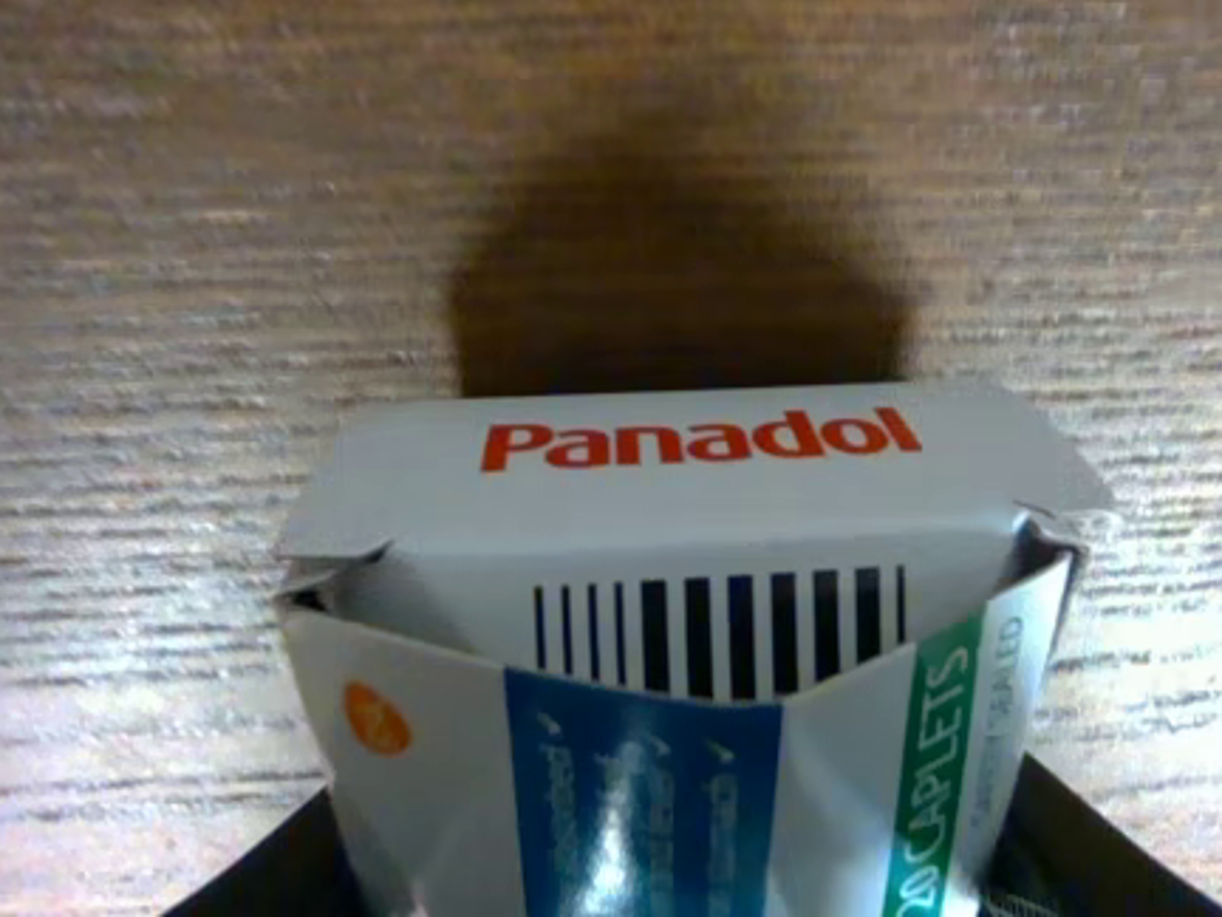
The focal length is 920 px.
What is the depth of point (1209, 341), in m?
0.082
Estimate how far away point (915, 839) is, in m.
0.062
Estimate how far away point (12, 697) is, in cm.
9.4
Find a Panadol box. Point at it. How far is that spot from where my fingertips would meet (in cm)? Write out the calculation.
Where the fingertips would meet: at (689, 735), depth ~ 9.5 cm
Panadol box: at (674, 609), depth ~ 5.5 cm
Forward = object depth - fingertip depth = 5.5 - 9.5 = -4.0 cm
Right of the fingertips ~ 0.0 cm
Down from the fingertips ~ -2.2 cm
Distance = sqrt(forward**2 + right**2 + down**2) = sqrt((-4.0)**2 + 0.0**2 + (-2.2)**2) = 4.6 cm
